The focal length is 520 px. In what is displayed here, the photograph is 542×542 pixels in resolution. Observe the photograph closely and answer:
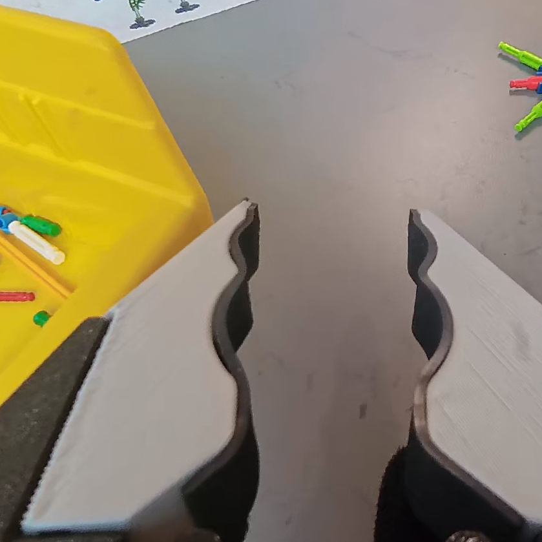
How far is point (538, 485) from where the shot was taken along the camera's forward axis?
0.206ft

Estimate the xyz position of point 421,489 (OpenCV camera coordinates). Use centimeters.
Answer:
(2.3, 3.2, 7.3)

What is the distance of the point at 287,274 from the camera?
0.214 metres

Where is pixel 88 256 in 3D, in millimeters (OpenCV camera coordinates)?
(-74, -6, 236)

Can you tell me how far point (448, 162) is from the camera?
0.233 m

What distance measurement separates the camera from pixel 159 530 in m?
0.066

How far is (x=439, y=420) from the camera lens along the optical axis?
7.3 cm

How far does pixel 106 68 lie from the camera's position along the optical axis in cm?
15.0

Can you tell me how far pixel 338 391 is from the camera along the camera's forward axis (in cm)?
18.1

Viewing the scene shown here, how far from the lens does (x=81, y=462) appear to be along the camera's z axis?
0.242ft

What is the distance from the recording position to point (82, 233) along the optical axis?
23.9 cm

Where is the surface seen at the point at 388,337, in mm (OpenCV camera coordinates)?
(46, 25, 189)
